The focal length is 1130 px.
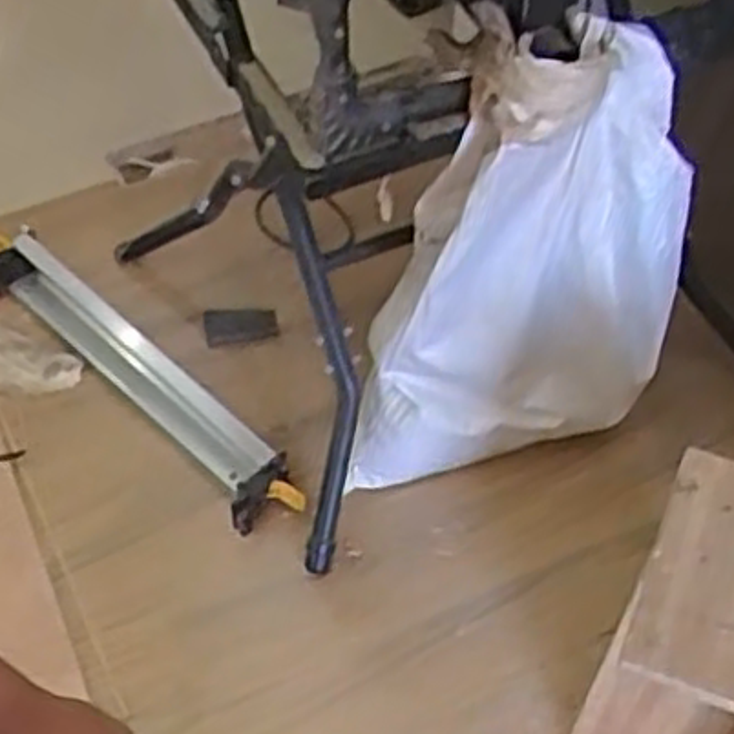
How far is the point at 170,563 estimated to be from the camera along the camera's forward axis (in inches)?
59.64

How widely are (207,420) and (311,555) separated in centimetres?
26.6

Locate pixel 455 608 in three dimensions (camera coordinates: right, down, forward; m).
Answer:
(0.116, 0.316, 1.457)

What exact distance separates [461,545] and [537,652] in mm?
178

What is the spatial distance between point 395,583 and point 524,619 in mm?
177

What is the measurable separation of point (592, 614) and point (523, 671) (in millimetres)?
137

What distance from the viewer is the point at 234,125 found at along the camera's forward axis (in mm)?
1971

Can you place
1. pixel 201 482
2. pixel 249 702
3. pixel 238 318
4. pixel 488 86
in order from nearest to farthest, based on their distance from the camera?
1. pixel 488 86
2. pixel 249 702
3. pixel 201 482
4. pixel 238 318

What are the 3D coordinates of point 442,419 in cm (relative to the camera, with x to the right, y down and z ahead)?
(9.8, 6.9, 147.5)

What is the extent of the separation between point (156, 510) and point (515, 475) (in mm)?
505

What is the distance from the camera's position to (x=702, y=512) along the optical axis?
1.040 m

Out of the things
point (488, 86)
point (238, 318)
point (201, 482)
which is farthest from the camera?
point (238, 318)

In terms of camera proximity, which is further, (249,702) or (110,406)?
(110,406)

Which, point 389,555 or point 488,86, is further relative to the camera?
point 389,555

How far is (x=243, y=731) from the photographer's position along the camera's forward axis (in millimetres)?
1381

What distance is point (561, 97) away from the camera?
1.118 m

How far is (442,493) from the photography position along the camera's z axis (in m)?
1.557

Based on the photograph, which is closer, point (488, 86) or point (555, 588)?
point (488, 86)

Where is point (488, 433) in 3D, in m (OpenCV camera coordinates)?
(0.158, 0.089, 1.486)

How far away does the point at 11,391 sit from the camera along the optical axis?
66.76 inches

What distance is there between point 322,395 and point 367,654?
436 mm

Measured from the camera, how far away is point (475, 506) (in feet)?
5.046

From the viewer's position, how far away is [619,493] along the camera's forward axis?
1630 mm
